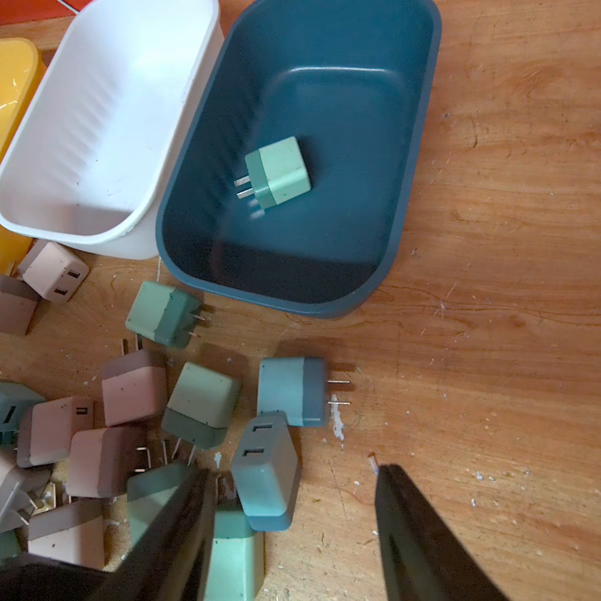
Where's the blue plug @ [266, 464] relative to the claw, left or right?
left

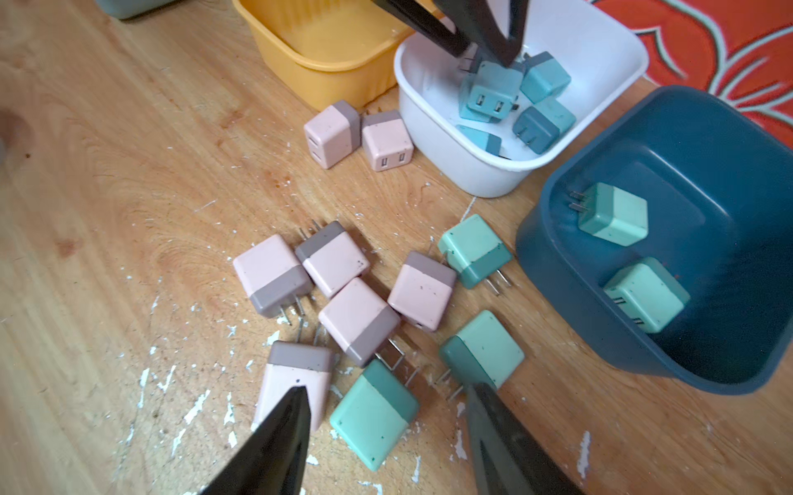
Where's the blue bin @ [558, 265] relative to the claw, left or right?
right

